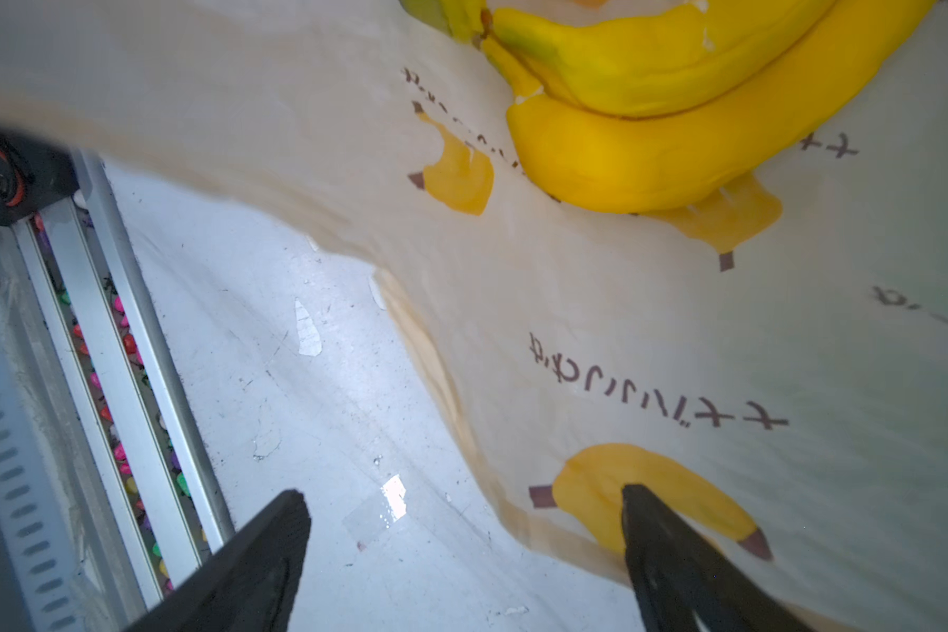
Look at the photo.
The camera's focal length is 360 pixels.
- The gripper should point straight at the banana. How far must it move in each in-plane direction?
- Move 0.083 metres to the right and 0.080 metres up.
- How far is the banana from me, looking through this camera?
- That's 0.155 metres.
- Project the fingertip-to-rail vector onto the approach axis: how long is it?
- 0.118 metres in the pointing direction.
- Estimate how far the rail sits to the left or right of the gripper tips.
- 0.182 metres to the left, more or less.
